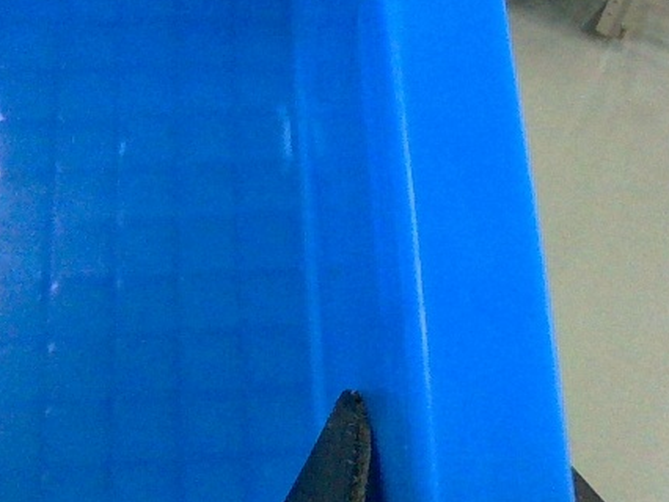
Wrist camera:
the spot at column 451, row 154 distance from the spot at column 193, row 29 (mm) ... 196
the spot at column 65, row 239 distance from viewpoint (mm) ... 220
the spot at column 215, row 72 camera distance (mm) ... 236
lens-to-spot at column 82, row 312 distance (mm) ... 213
the spot at column 451, row 154 distance from viewpoint (mm) ... 70
